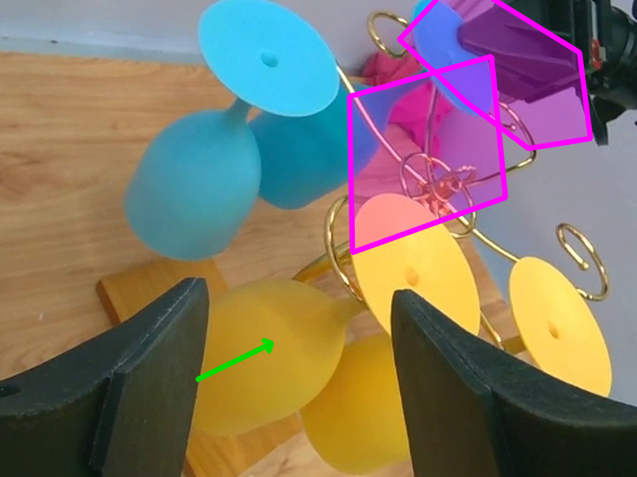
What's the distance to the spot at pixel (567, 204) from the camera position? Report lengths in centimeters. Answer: 86.7
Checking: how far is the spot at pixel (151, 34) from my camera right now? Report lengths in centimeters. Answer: 67.4
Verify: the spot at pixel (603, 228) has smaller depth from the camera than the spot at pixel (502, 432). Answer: No
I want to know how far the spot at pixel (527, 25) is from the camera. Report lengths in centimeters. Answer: 34.8
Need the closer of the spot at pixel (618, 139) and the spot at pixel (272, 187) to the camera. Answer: spot at pixel (272, 187)
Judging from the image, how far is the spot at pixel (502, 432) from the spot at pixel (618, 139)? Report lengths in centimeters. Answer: 85.9
